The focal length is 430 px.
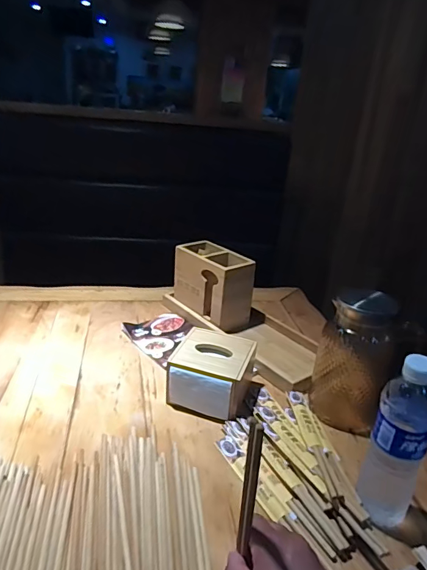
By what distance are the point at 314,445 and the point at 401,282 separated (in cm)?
126.2

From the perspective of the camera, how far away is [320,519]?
0.52m

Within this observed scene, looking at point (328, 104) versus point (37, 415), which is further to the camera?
point (328, 104)

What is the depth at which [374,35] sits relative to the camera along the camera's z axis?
1.41 metres

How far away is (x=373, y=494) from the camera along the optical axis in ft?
1.77

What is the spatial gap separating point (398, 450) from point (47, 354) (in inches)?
24.09

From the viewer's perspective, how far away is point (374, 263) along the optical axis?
1.71 metres

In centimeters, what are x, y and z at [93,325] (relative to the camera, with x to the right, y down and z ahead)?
(-25.9, 8.8, 91.8)

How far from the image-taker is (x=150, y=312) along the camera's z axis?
1.00 meters

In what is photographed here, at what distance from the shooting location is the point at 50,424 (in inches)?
25.38

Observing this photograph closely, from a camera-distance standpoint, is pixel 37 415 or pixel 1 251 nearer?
pixel 37 415

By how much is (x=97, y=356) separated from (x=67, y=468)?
283 millimetres

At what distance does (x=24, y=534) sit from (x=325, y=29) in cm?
182.4

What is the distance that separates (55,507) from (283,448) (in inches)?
11.97

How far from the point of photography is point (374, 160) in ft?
5.10

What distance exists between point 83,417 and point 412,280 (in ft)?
4.70

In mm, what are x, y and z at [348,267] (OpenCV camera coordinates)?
(543, -70, 1718)

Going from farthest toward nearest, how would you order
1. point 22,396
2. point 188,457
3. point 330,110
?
point 330,110, point 22,396, point 188,457

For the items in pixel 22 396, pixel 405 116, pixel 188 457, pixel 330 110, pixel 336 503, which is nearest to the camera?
pixel 336 503

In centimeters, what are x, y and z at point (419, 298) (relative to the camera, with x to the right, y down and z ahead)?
(81.2, 5.2, 167.7)

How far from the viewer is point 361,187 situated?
1598 mm

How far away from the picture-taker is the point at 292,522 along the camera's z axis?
516mm

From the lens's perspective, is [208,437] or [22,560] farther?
[208,437]
